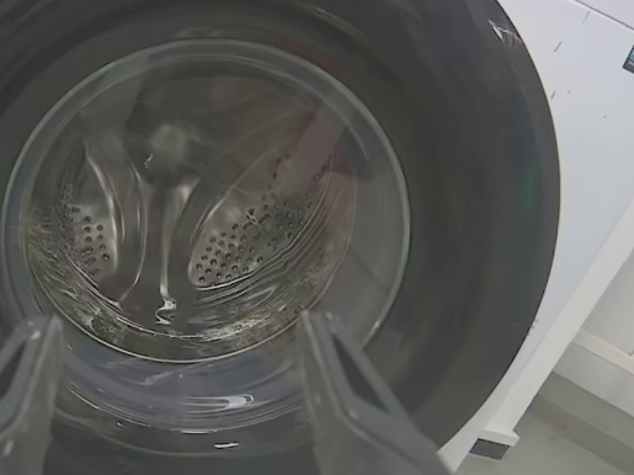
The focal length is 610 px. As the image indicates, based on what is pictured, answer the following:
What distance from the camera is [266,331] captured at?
1.782 feet

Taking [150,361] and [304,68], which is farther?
[150,361]

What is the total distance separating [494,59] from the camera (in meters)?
0.416

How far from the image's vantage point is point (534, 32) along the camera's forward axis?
465 mm

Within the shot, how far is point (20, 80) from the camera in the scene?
365 mm

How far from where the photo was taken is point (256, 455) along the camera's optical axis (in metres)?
0.492

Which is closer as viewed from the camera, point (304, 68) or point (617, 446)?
point (304, 68)

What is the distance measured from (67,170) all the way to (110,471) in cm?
24.5

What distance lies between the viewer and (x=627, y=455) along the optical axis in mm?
1730

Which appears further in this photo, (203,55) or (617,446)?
(617,446)

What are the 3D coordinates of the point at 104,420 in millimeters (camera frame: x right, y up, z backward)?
(-172, -149, -463)

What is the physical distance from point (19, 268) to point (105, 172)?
101 millimetres

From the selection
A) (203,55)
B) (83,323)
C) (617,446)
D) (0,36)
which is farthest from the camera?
(617,446)

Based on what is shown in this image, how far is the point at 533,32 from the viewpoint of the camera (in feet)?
1.524

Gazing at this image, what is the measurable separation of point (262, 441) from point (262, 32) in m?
0.317

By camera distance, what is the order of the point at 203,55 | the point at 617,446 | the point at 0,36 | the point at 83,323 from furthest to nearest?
the point at 617,446 > the point at 83,323 > the point at 203,55 > the point at 0,36

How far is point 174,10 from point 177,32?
1.5cm

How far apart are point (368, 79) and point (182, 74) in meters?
0.125

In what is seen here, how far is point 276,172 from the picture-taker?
487mm

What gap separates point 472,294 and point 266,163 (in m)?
0.184

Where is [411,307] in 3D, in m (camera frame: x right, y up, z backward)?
(0.072, -0.054, -0.490)

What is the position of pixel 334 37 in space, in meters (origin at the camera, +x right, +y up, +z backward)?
(0.009, 0.127, -0.406)

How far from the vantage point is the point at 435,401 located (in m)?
0.500
